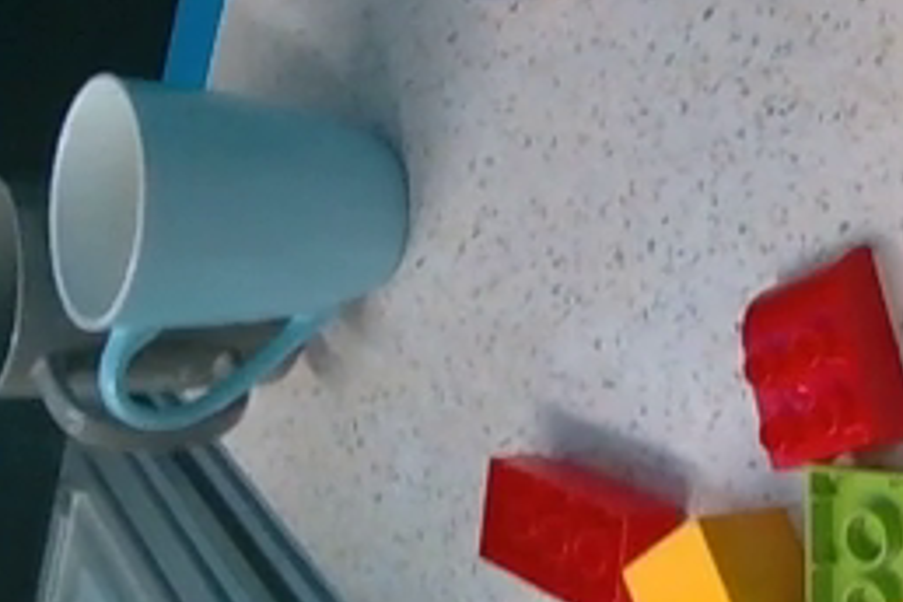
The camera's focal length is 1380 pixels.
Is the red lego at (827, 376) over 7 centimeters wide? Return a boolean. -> False
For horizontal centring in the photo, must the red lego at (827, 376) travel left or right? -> Left.
